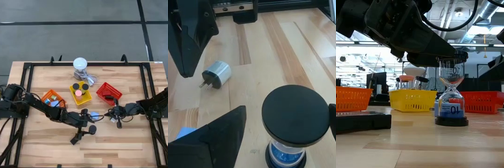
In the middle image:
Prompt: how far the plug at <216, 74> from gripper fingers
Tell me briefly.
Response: The plug at <216, 74> sits 15.3cm from the gripper's fingertips.

